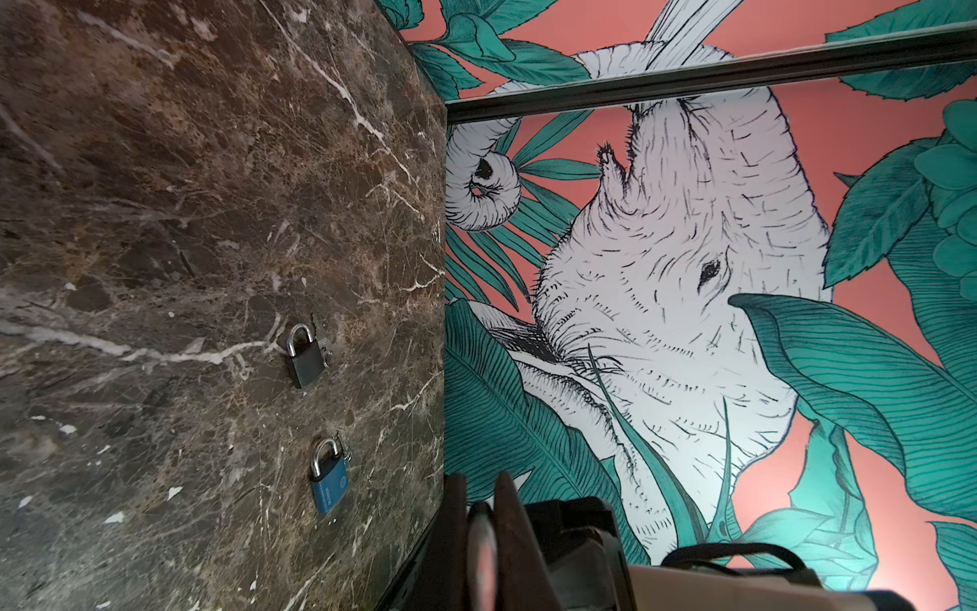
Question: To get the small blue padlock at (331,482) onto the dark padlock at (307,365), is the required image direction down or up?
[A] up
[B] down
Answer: A

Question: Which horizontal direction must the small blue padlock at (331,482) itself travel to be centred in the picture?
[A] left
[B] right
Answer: B

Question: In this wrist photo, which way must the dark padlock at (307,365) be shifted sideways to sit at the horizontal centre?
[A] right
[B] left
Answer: A

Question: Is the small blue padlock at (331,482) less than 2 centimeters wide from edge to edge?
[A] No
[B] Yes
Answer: A

